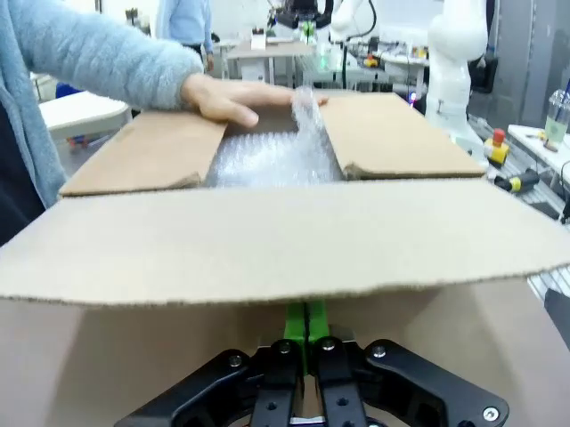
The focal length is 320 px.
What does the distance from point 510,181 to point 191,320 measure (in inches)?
29.83

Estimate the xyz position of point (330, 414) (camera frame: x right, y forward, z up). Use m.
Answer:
(0.013, 0.074, -0.052)

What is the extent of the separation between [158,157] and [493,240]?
252 millimetres

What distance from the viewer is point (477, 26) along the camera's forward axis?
50.3 centimetres

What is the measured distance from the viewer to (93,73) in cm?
36.2

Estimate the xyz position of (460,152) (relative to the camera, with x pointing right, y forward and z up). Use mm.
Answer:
(162, 260, 60)

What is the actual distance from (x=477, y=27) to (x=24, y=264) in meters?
0.785

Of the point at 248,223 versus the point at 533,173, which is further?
the point at 533,173

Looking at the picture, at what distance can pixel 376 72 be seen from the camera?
81.08 inches

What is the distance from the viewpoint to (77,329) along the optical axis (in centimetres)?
23.4

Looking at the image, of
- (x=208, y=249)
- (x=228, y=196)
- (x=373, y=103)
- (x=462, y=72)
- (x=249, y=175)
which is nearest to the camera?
(x=208, y=249)

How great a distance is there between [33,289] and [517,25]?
413.9cm

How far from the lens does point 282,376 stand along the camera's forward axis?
0.091 metres

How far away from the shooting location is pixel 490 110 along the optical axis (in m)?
3.374

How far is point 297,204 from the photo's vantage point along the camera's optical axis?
6.99 inches

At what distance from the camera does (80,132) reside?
0.914 m

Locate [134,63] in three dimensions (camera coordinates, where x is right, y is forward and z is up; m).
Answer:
(-0.195, 0.361, 0.204)

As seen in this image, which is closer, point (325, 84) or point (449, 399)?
point (449, 399)

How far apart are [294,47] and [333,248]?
2.346m

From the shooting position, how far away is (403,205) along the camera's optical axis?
17.4 cm

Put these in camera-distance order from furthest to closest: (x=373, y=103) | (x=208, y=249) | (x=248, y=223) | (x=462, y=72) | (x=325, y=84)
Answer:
(x=325, y=84) → (x=462, y=72) → (x=373, y=103) → (x=248, y=223) → (x=208, y=249)

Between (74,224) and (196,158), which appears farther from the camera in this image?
(196,158)

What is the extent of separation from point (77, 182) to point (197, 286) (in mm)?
183
